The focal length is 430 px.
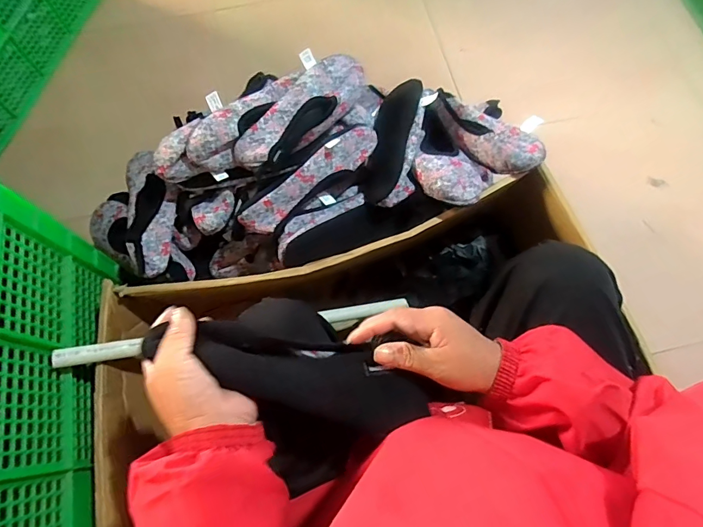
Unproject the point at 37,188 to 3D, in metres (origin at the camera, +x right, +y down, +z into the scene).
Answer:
(-0.795, -0.190, 1.134)

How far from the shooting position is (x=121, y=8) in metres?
1.328

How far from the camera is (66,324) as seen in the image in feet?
2.118

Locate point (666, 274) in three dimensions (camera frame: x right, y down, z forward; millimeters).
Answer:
(847, 29, 1133)

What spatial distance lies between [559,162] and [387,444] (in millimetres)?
1192

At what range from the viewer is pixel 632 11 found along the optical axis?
121.3cm

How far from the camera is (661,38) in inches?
44.80

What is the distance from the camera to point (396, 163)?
0.699 meters

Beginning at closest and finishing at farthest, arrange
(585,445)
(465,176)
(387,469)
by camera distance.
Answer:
(387,469)
(585,445)
(465,176)

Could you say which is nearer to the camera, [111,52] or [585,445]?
[585,445]

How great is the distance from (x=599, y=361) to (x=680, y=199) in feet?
3.120

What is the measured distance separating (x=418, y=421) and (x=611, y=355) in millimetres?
243

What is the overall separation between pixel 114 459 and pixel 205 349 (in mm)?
363

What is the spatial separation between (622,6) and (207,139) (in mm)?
1278

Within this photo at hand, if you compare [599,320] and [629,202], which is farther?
[629,202]

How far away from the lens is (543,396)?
0.351 m

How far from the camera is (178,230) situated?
0.807 m

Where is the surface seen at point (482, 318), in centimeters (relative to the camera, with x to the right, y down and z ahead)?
(17.2, 7.1, 56.0)

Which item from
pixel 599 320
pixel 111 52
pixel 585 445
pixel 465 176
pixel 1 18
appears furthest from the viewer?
pixel 111 52

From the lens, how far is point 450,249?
0.882 m

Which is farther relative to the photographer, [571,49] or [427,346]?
[571,49]

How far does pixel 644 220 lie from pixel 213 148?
3.668 feet

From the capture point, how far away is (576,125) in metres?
1.253
